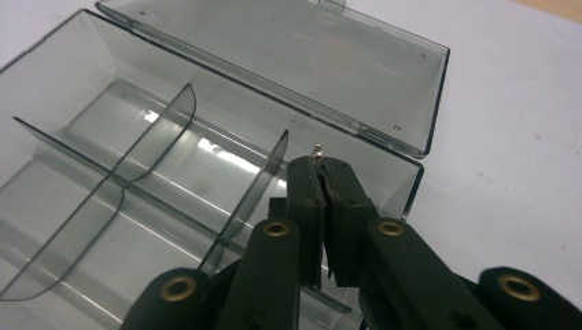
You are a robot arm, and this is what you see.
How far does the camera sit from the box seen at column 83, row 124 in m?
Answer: 0.171 metres.
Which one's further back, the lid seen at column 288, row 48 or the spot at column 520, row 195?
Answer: The lid seen at column 288, row 48.
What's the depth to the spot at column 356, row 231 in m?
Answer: 0.077 metres.
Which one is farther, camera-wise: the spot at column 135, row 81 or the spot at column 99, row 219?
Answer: The spot at column 135, row 81.
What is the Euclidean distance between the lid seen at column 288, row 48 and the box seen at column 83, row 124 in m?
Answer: 0.135 metres.
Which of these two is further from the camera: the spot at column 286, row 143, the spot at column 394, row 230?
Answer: The spot at column 286, row 143.
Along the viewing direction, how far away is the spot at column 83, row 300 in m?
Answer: 0.133 metres.
